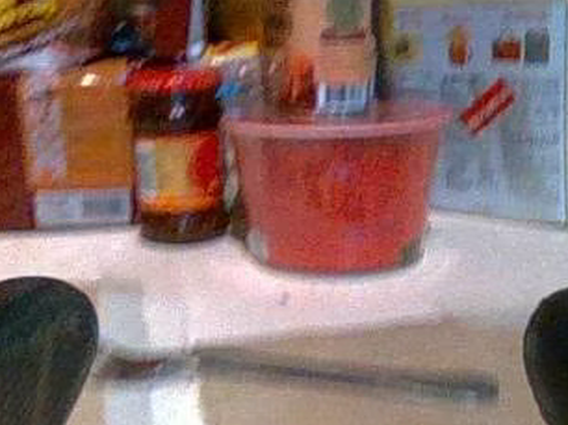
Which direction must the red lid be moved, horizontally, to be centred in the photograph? right
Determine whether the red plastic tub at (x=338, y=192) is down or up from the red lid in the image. down
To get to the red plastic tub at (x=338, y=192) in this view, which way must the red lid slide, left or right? right
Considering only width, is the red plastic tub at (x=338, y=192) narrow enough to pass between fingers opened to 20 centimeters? yes
